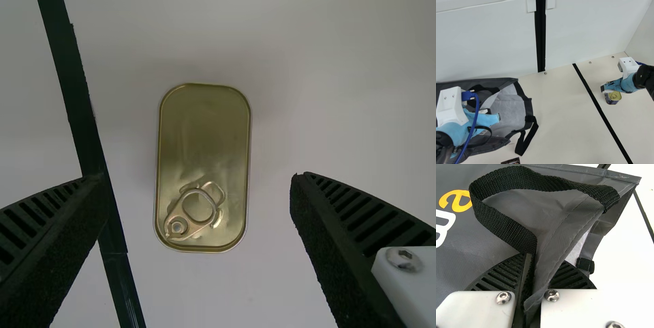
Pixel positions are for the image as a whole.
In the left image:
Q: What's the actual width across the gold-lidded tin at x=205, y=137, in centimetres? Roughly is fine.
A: Approximately 6 cm.
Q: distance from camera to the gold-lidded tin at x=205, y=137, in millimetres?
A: About 161 mm.
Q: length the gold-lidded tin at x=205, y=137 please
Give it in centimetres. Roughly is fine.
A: About 10 cm.
